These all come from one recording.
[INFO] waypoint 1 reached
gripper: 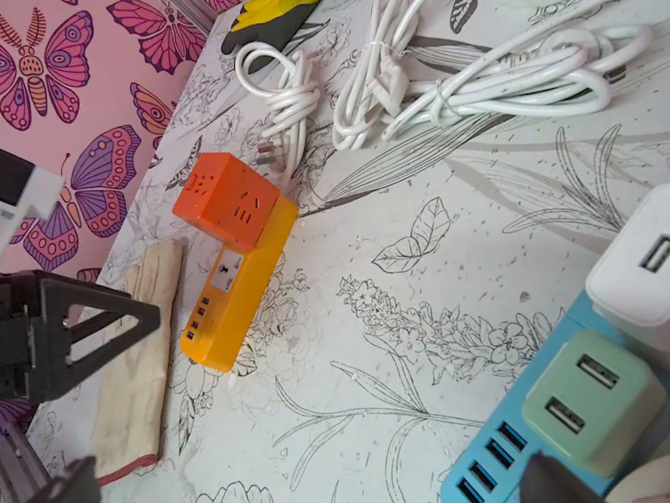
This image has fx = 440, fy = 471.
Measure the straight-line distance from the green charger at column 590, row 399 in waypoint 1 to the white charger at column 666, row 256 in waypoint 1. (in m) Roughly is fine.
0.05 meters
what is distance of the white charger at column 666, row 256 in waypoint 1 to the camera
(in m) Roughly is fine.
0.15 meters
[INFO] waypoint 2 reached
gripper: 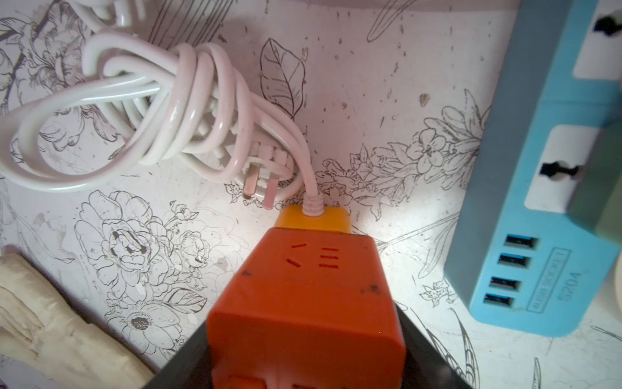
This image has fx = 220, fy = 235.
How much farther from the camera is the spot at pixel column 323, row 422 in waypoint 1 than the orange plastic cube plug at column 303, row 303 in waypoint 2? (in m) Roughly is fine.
0.24 meters
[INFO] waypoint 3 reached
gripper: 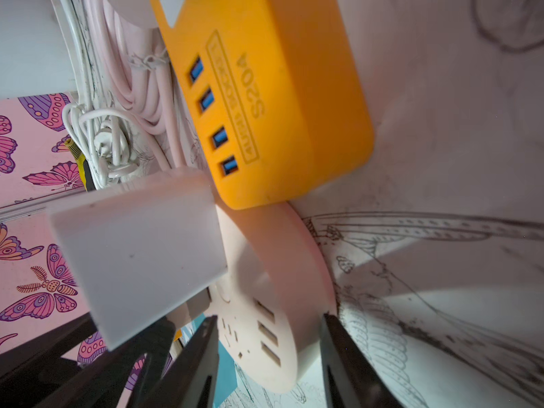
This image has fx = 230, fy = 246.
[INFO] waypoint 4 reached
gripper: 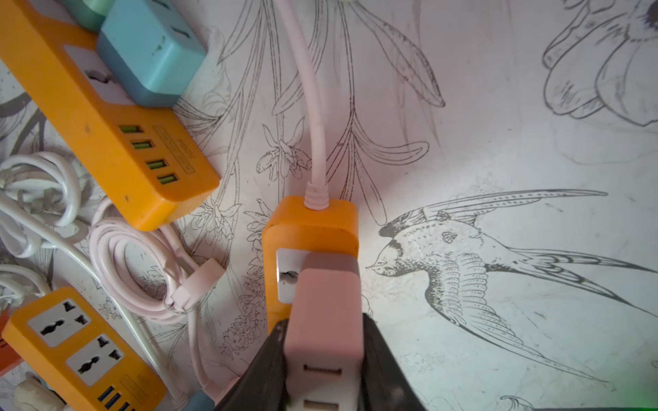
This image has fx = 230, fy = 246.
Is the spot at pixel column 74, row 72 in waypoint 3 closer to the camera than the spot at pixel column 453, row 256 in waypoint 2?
nope
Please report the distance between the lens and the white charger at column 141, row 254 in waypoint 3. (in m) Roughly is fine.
0.08 meters
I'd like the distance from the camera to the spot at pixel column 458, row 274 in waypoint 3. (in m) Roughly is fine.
0.07 meters
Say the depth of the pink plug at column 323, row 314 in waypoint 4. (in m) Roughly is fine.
0.08 meters
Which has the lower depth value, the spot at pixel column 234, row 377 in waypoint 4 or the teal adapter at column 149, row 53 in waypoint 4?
the teal adapter at column 149, row 53 in waypoint 4
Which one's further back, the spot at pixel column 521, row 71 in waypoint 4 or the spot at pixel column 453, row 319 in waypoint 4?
the spot at pixel column 453, row 319 in waypoint 4
